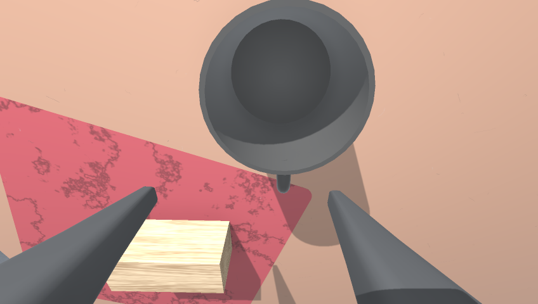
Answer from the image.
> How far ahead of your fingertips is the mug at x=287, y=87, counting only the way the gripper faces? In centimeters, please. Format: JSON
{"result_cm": 10.3}
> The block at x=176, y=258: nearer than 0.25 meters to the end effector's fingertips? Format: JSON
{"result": true}
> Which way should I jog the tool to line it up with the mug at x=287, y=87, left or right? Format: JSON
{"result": "right"}
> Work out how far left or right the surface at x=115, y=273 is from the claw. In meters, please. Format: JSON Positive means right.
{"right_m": -0.151}
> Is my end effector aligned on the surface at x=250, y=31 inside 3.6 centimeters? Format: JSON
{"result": false}
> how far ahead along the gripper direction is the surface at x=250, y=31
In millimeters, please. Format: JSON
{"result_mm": 102}
